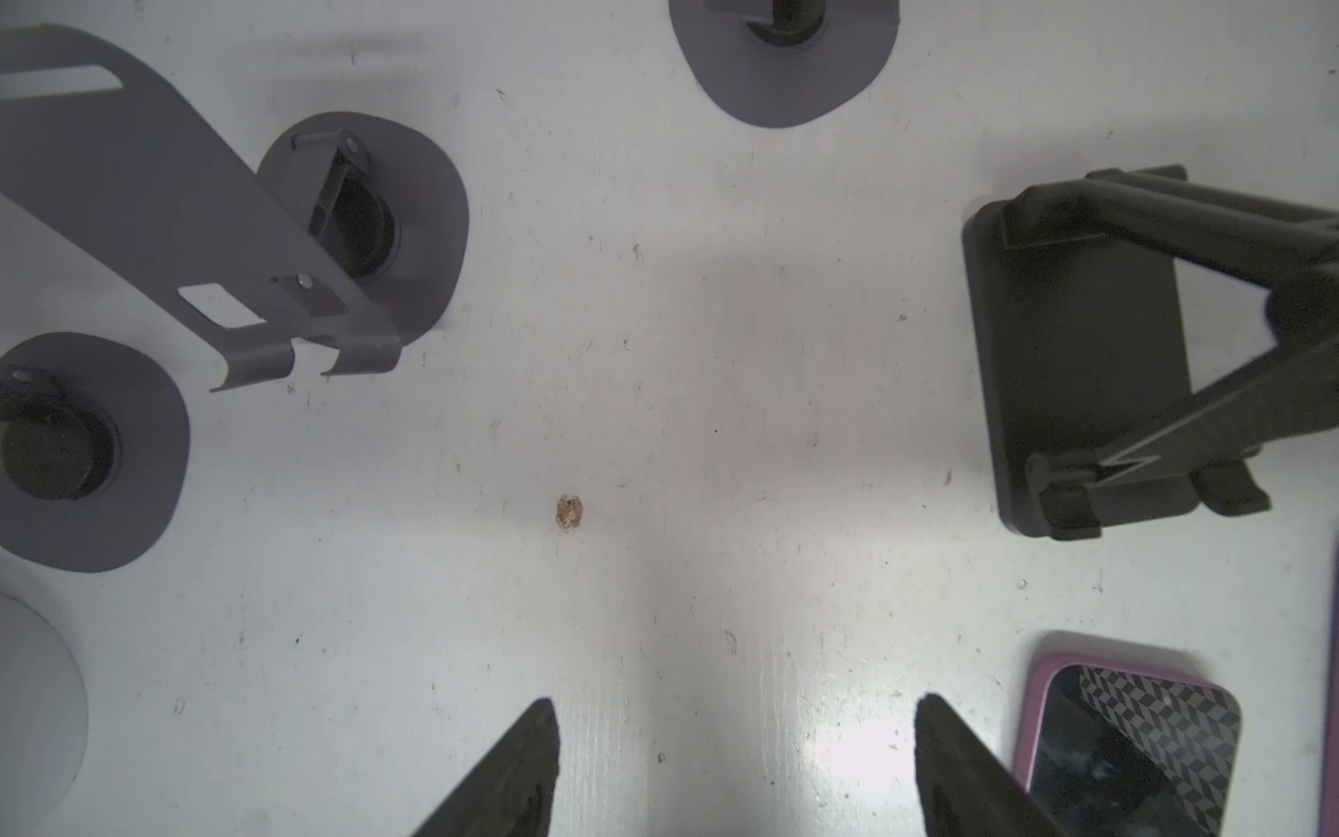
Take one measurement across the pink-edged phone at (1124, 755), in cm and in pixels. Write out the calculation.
Actual size ≈ 7.6 cm
Opposite edges: (1022, 738), (1232, 773)
Size in the image = √((1232 − 1022)² + (773 − 738)²) = 213 px
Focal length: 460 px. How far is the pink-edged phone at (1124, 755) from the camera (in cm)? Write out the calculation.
Depth = focal length × actual size ÷ size in the image = 460 × 7.6 ÷ 213 = 16.4 cm
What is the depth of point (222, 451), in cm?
18.0
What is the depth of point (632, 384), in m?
0.18
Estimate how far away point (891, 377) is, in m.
0.18
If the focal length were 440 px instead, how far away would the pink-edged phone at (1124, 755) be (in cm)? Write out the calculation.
Depth = focal length × actual size ÷ size in the image = 440 × 7.6 ÷ 213 = 15.7 cm
